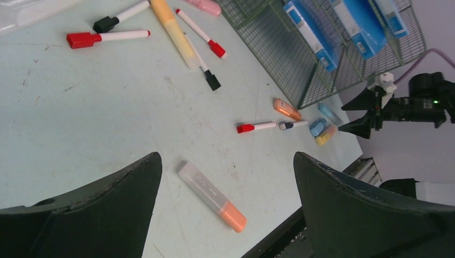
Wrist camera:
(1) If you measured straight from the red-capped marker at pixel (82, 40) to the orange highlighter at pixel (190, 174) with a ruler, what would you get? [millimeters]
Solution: 198 mm
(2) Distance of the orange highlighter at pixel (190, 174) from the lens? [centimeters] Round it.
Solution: 29 cm
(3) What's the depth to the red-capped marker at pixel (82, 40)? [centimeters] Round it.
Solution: 26 cm
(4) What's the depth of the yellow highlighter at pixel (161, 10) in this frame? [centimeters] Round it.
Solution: 34 cm
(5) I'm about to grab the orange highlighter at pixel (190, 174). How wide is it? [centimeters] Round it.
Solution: 2 cm
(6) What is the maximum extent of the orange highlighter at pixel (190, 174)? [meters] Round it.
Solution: 0.12 m
